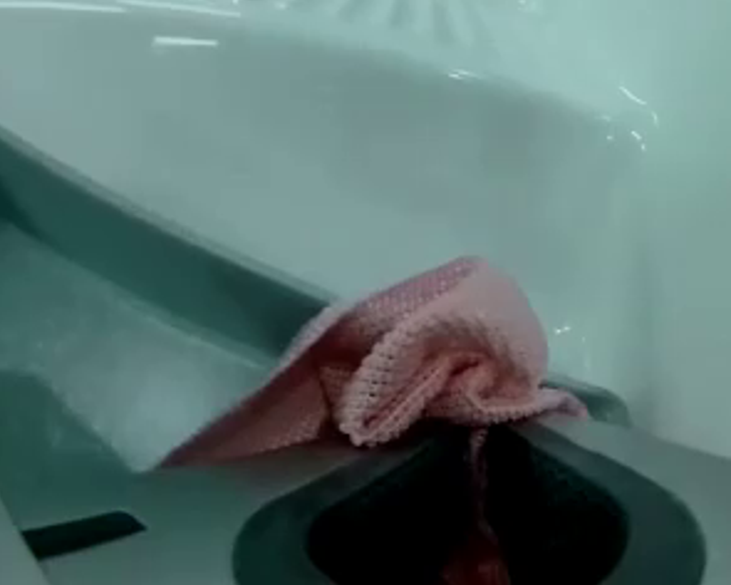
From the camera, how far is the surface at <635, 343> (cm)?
9.0

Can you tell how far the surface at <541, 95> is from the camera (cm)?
9.8

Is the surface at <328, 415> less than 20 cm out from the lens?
Yes.

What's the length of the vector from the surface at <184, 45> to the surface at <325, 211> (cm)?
6.9

